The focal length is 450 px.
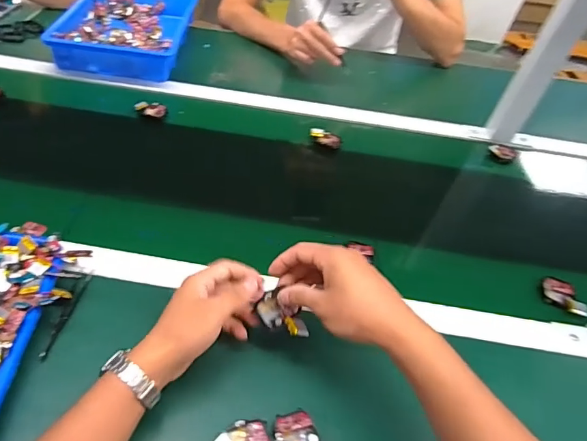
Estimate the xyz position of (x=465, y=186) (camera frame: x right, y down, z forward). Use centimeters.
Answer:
(33.6, -7.0, 96.2)

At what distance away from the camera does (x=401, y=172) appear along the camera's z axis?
1.24 metres

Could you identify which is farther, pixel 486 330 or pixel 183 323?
pixel 486 330

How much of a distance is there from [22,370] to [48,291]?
0.08 metres

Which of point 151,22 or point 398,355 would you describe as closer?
point 398,355

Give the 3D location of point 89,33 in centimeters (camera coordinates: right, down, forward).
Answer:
(-40.4, -37.1, 83.4)

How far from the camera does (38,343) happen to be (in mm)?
420

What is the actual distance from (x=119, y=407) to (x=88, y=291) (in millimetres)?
179

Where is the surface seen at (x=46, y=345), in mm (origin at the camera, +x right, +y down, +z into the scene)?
(-252, 128, 425)

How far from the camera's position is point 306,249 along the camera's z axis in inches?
17.12

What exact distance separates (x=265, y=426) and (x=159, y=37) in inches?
32.36

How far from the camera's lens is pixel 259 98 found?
2.885 feet

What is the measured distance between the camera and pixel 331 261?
40.9 cm

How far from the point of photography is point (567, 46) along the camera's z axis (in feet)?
2.45

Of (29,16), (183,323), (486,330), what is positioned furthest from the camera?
(29,16)

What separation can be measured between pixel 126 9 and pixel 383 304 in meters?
0.92

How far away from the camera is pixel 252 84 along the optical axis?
0.92 metres

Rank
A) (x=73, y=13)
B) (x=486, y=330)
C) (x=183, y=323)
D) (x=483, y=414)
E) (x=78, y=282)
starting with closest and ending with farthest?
(x=483, y=414) → (x=183, y=323) → (x=78, y=282) → (x=486, y=330) → (x=73, y=13)

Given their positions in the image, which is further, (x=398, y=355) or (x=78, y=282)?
(x=78, y=282)

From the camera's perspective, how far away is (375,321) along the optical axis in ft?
1.26

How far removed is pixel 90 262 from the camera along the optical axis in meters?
0.51

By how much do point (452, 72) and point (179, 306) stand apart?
90.0cm

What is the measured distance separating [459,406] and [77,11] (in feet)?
3.05
